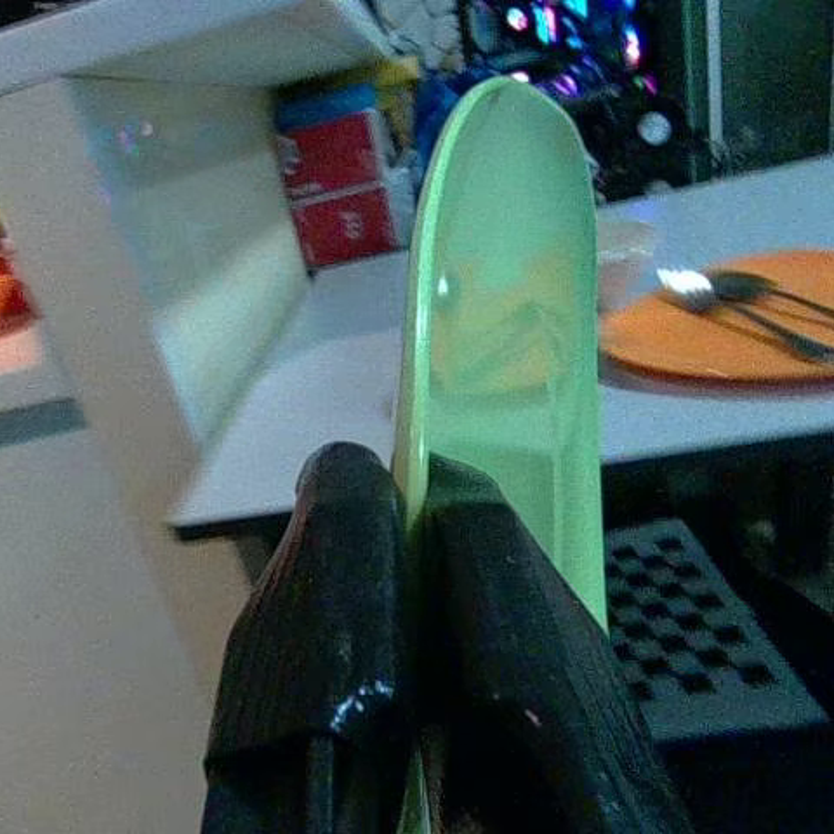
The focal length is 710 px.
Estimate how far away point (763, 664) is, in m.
0.77
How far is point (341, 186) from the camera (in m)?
1.02
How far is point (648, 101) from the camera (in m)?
1.19
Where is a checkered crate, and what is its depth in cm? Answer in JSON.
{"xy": [706, 676], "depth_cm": 78.0}
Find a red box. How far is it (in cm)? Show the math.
Pixel: (336, 155)
Edge pixels: (282, 167), (384, 143)
Size in pixels = sqrt((384 - 282)^2 + (167 - 143)^2) = 105 px
True size: about 14.8 cm
Distance from the camera = focal length * true size / size in pixels = 710 * 14.8 / 105 = 100.1 cm
